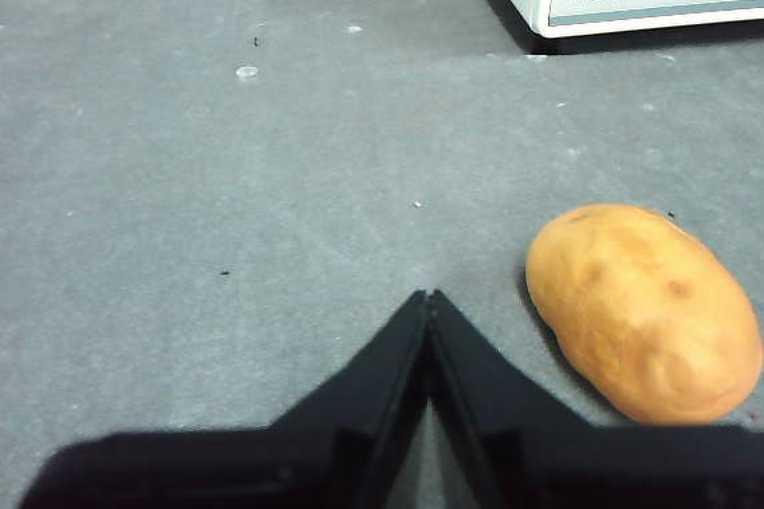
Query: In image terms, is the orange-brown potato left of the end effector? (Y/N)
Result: N
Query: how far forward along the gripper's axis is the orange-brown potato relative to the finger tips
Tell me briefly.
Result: Roughly 64 millimeters ahead of the tips.
